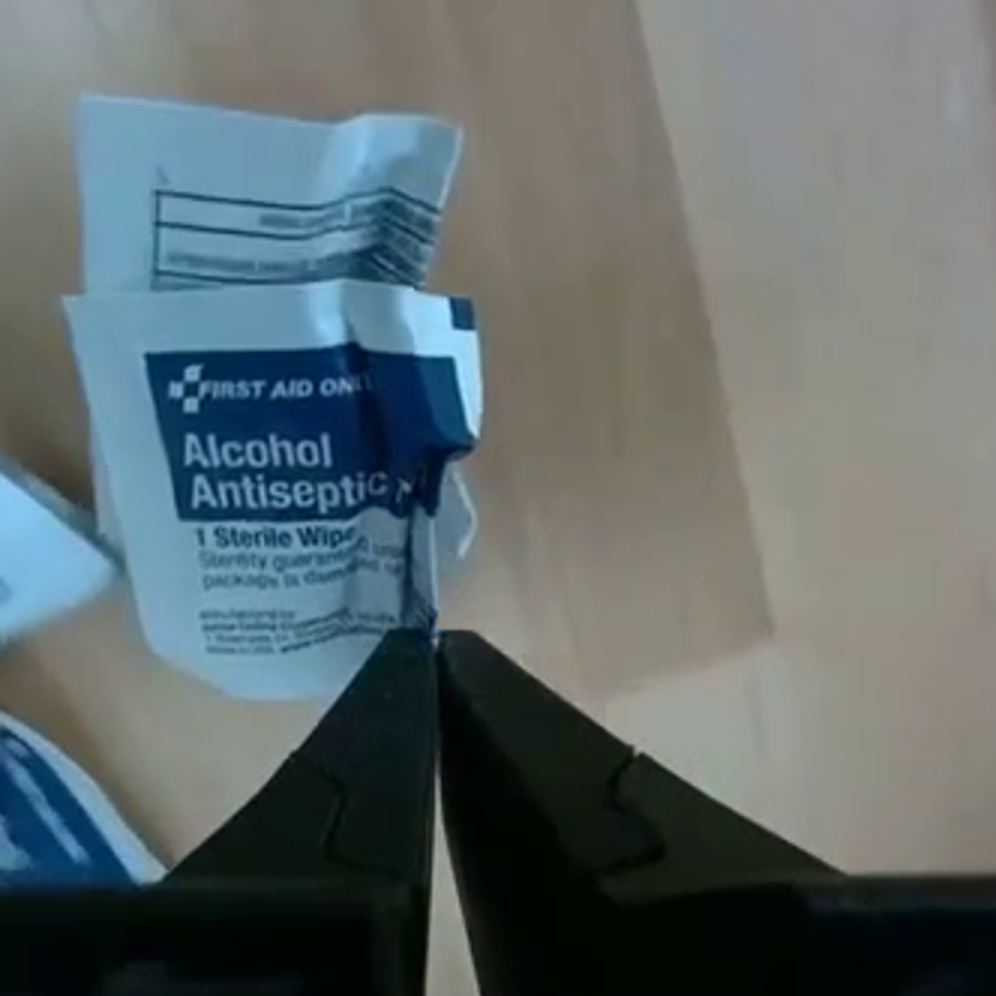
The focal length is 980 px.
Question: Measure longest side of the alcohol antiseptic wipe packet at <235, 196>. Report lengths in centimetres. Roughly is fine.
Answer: About 4 centimetres

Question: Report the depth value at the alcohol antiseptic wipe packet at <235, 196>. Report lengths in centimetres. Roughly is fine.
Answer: About 9 centimetres

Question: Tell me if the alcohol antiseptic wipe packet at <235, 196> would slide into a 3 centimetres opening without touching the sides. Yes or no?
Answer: Yes

